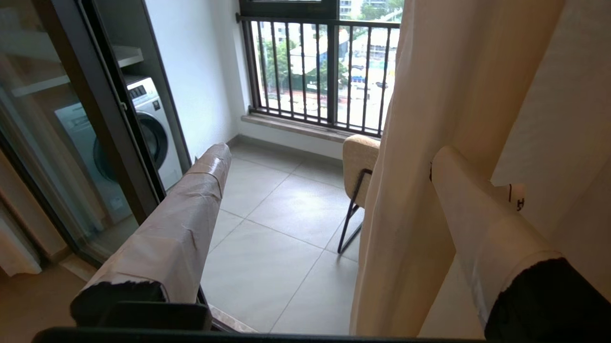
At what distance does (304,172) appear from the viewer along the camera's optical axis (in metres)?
2.49

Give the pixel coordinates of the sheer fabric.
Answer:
[420,190]

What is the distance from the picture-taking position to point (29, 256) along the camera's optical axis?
1658 millimetres

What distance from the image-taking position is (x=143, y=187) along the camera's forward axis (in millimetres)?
982

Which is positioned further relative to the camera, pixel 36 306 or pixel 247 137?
pixel 247 137

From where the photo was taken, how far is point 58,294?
1593 millimetres

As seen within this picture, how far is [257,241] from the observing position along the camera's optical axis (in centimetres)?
190.5

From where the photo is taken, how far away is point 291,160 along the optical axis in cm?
262.7

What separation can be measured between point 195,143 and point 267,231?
1.06m

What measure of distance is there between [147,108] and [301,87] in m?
1.14

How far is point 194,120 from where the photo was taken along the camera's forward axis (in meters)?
2.45

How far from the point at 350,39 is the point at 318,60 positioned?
0.29m

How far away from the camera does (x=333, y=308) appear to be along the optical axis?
152.3 centimetres

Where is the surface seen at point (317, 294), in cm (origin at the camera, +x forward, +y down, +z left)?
(158.9, 62.5, -5.2)

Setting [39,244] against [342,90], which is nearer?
[39,244]

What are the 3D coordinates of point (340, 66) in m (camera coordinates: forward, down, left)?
(2.222, -0.781, -0.242)

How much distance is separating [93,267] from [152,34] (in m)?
1.47

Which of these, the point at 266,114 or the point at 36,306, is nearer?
the point at 36,306
